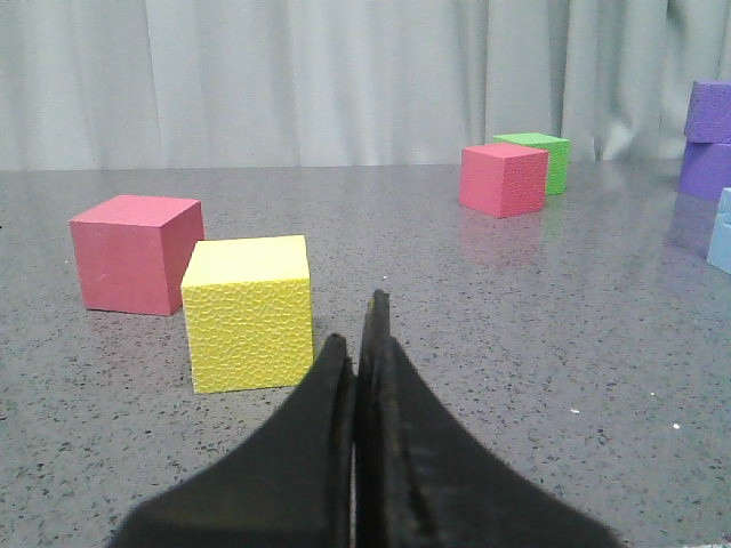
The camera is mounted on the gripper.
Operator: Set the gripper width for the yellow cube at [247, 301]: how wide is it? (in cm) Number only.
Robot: 5.9
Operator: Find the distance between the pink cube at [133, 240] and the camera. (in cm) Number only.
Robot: 34.4
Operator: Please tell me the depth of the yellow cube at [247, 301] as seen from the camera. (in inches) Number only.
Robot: 10.4
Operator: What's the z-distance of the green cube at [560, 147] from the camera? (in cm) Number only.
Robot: 61.2
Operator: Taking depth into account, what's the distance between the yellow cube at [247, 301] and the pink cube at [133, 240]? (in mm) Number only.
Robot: 121
